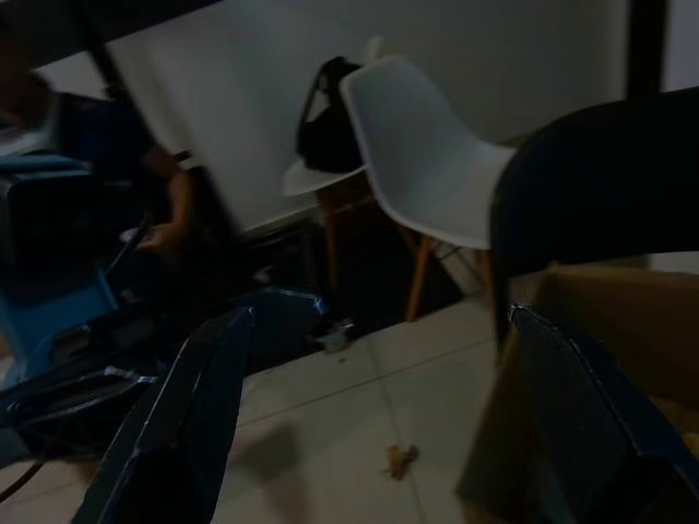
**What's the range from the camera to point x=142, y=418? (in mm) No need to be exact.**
71 millimeters.

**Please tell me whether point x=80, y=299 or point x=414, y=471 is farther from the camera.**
Point x=414, y=471.

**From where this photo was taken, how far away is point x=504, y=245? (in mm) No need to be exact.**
508 millimeters.

